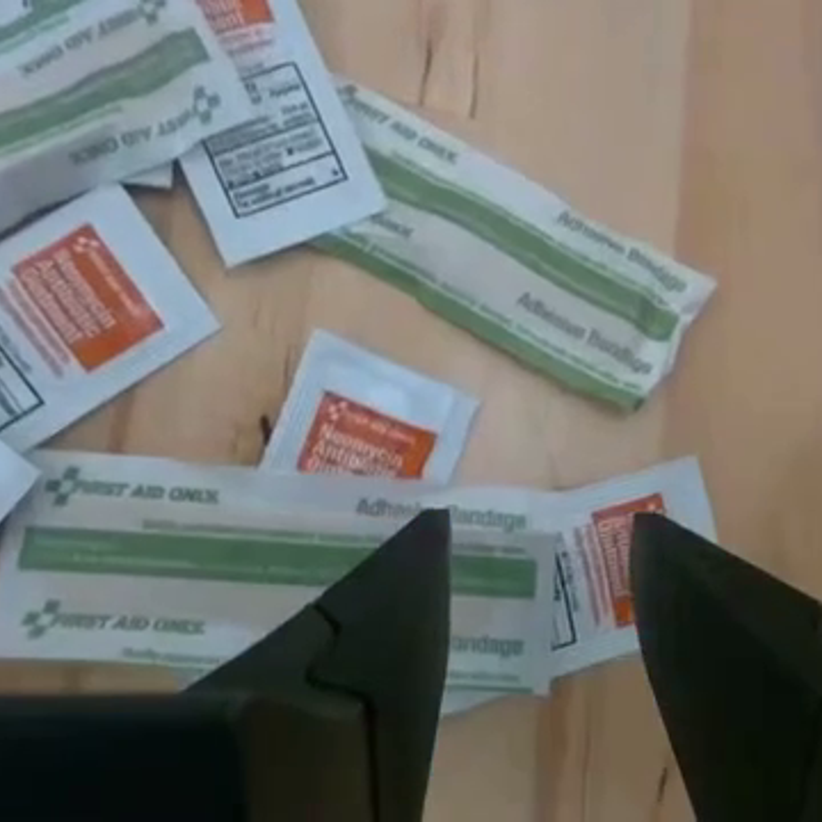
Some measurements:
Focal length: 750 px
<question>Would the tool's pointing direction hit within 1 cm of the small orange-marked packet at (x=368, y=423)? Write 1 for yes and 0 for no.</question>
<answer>0</answer>
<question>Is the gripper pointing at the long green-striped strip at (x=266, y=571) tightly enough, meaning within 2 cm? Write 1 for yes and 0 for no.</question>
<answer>0</answer>
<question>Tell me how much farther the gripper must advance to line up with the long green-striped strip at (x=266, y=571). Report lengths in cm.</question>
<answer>1.2 cm</answer>
